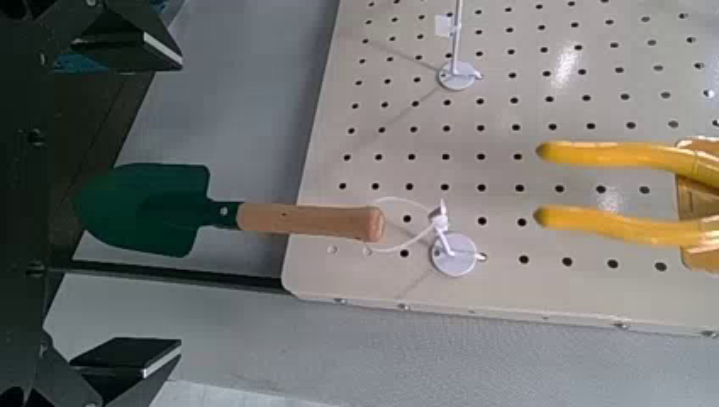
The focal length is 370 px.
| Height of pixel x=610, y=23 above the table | 2.9 centimeters |
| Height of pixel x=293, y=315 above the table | 0.0 centimeters |
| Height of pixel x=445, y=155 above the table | 2.8 centimeters |
